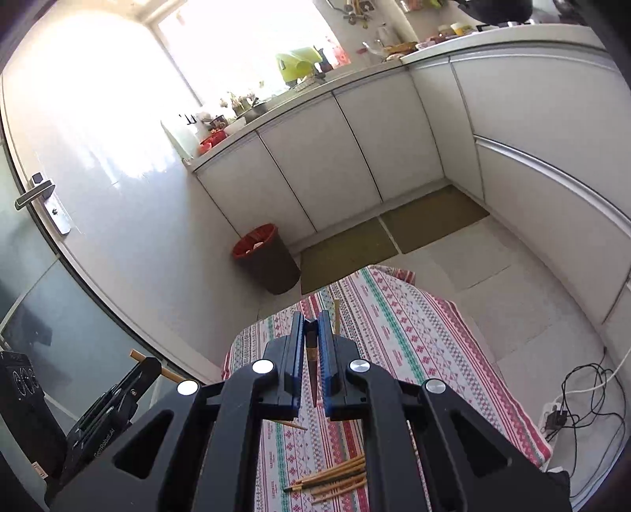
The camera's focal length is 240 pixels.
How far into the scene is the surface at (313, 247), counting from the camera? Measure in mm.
Roughly 1425 millimeters from the viewpoint.
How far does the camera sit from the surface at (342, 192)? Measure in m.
It's 1.224 meters away.
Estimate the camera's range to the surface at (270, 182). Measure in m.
It's about 1.172 meters away.
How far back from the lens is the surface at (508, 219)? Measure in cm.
That's 70.3 centimeters.
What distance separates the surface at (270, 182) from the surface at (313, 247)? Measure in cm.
Roughly 46.3 centimeters.
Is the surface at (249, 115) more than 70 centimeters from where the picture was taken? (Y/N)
Y
